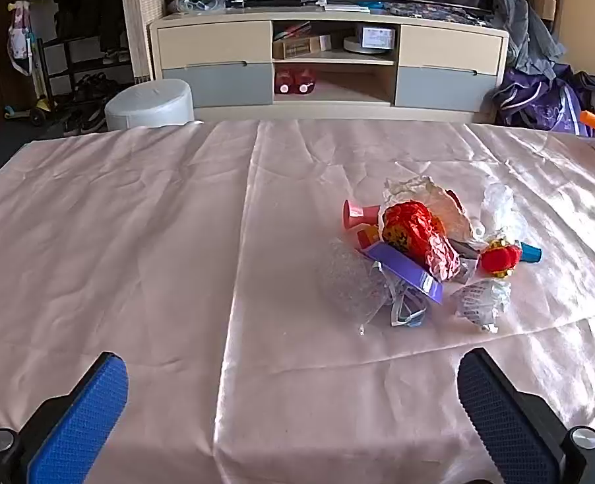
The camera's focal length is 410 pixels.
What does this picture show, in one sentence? Two gripper fingers reach over a table covered with a creased cloth, where a small heap of wrappers and plastic bits lies, with a low cabinet in the background.
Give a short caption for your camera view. Pile of wrappers on a covered table
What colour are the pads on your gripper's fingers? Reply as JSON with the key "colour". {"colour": "blue"}
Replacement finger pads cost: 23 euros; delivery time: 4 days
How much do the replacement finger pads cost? The replacement finger pads cost 23 euros.
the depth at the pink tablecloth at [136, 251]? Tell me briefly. Around 14.6 inches.
